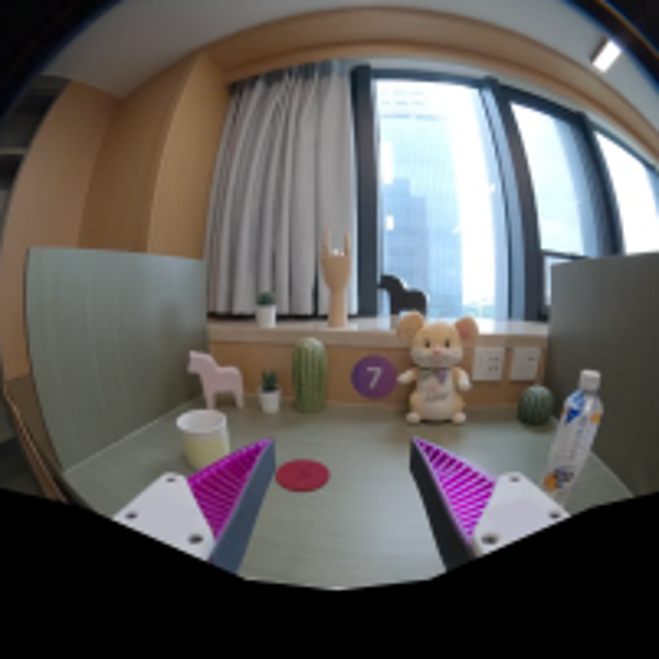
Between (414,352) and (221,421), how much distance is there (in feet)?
1.433

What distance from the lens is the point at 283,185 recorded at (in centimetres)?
101.0

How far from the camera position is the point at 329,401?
30.34 inches

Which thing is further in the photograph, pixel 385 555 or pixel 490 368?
pixel 490 368

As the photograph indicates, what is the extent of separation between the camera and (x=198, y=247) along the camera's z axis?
1121 mm

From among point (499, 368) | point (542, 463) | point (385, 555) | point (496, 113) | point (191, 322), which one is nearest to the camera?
point (385, 555)

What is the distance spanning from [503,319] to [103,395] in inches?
60.34

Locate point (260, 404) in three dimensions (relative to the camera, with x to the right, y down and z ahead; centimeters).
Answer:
(-17.7, 19.3, 70.5)

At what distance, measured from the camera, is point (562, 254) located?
3.381ft

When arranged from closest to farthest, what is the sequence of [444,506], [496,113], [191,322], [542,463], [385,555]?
[444,506] → [385,555] → [542,463] → [191,322] → [496,113]

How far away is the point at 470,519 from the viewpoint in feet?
0.233

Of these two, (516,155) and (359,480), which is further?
(516,155)

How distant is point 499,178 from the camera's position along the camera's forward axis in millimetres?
1152

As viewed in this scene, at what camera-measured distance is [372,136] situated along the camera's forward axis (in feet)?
3.659

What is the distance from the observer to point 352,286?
42.26 inches

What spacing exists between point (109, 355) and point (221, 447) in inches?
11.80

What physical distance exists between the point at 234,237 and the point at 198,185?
0.344m

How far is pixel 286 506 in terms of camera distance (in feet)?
1.161

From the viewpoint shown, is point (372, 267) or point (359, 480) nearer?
point (359, 480)

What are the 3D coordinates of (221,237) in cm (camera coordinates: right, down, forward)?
(-42.7, -36.0, 103.4)

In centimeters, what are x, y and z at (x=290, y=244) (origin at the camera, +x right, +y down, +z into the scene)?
(-14.9, -31.9, 103.9)

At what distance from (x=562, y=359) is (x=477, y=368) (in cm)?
24.3

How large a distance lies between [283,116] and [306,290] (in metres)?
0.810
